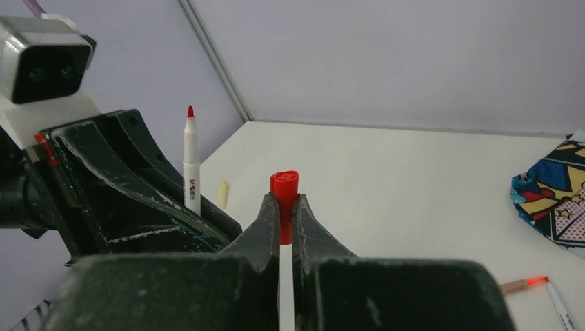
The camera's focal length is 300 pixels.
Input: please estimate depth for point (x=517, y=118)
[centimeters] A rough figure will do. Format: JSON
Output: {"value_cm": 55}
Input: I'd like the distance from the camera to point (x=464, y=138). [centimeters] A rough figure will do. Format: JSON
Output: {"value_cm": 58}
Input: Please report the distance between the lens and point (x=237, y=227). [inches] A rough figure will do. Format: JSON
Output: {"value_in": 8}
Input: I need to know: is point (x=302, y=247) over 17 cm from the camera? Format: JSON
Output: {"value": false}
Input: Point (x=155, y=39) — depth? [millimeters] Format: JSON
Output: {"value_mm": 778}
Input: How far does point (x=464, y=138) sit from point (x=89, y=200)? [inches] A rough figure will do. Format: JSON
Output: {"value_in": 24}
